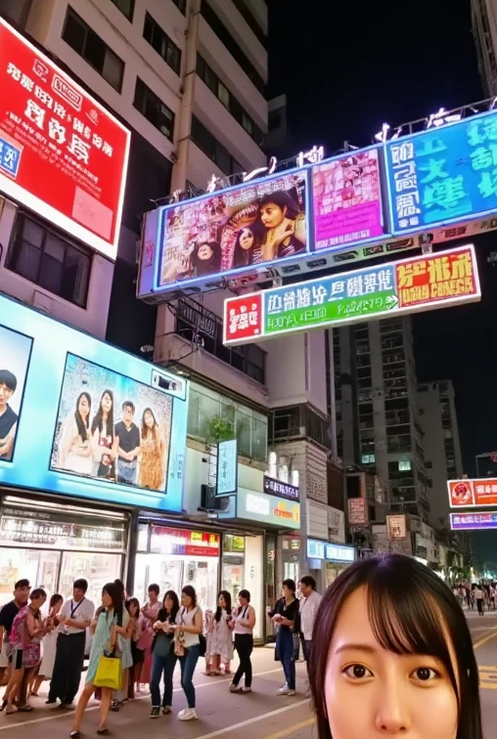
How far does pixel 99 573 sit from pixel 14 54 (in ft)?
41.2

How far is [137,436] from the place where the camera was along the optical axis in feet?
44.1

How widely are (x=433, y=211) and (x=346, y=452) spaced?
56.4 metres

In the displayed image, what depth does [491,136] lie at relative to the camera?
9770 mm

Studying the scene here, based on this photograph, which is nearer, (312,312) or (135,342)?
(312,312)

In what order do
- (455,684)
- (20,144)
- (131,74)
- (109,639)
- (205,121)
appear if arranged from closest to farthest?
1. (455,684)
2. (109,639)
3. (20,144)
4. (131,74)
5. (205,121)

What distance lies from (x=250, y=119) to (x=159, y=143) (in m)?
8.95

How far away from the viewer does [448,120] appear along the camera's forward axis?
414 inches

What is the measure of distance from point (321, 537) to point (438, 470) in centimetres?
5947

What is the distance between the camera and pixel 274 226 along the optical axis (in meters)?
11.1

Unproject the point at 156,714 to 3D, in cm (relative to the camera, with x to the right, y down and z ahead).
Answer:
(-141, 528, 740)

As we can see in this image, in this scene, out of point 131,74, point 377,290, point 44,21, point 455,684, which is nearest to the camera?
point 455,684

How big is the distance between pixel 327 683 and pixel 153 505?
12918 mm

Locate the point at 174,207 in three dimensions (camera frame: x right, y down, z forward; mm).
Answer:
(-1852, -4062, 13046)

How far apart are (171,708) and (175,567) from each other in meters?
7.04

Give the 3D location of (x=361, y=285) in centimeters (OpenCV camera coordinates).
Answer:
(204, -148, 904)

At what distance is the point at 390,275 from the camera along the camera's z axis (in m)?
9.00

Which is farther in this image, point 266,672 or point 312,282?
point 266,672

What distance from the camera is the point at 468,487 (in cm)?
2665

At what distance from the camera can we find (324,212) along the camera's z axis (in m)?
10.7

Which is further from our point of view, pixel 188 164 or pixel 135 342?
pixel 188 164

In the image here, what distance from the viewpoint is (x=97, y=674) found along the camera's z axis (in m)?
6.31

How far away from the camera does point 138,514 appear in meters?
13.5
